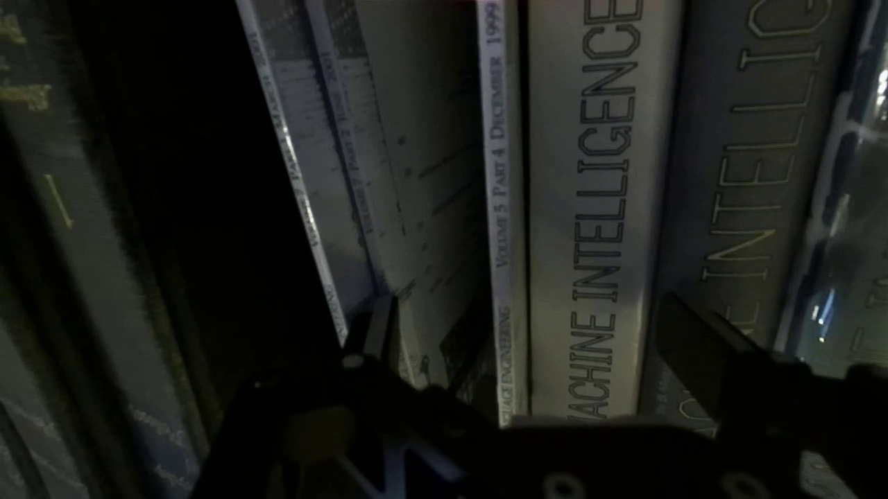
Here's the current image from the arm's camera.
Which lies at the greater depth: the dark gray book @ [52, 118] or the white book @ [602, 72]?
The white book.

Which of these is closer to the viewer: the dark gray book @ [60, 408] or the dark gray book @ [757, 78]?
The dark gray book @ [757, 78].

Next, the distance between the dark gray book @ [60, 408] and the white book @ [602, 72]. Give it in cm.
20.2 centimetres.

